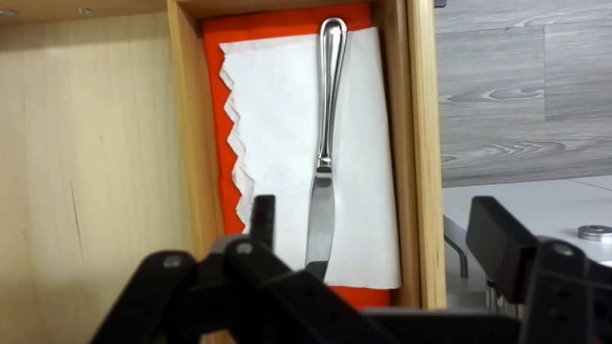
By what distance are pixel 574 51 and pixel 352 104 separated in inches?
38.22

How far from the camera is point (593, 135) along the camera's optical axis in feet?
3.517

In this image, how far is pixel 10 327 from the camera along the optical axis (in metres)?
0.372

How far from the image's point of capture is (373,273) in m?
0.335

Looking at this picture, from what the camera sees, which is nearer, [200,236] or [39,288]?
[200,236]

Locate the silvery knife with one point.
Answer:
(330, 107)

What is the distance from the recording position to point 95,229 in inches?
14.26

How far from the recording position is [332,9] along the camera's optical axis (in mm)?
320

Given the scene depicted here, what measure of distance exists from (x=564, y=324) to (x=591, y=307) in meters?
0.012

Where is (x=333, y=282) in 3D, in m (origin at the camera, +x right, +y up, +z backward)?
(0.022, -0.088, -0.343)

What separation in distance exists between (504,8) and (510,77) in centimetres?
16.3

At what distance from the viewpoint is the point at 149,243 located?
1.196ft

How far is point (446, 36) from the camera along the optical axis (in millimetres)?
1042

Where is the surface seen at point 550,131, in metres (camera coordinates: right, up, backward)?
(0.596, 0.099, -1.070)

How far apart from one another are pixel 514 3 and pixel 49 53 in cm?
102.8

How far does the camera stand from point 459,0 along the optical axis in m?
1.031

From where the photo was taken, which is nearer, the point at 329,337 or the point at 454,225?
the point at 329,337
